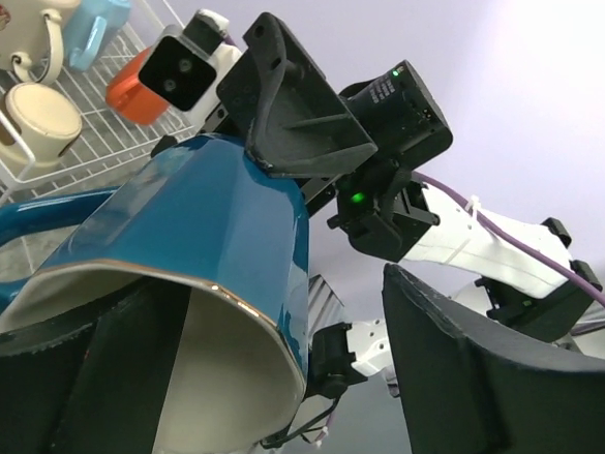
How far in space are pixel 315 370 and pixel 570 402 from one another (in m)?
0.546

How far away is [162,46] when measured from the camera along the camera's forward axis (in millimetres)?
259

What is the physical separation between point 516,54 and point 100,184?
660 mm

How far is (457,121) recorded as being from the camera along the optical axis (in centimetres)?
70.2

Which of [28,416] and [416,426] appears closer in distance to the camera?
[28,416]

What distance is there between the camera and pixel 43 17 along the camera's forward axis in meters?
0.420

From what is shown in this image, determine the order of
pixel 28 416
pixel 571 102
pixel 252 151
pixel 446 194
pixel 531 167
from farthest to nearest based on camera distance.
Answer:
pixel 531 167 → pixel 571 102 → pixel 446 194 → pixel 252 151 → pixel 28 416

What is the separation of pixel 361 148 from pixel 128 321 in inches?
5.49

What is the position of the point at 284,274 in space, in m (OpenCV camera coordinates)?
(-0.005, 0.014, 0.117)

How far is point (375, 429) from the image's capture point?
2.534ft

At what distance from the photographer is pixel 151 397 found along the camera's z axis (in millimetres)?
114

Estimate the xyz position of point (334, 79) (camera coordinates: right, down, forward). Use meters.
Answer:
(0.058, -0.270, 0.735)

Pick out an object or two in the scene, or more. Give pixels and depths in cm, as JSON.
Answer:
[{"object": "mug", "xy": [211, 229], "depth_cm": 10.8}, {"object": "rack", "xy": [128, 135], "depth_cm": 63.8}]

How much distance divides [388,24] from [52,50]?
1.659 feet

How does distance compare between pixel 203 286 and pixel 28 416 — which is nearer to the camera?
pixel 28 416

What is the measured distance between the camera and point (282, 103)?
19.4 centimetres

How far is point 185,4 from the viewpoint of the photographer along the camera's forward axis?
0.766 metres

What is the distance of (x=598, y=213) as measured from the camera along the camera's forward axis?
68.7cm
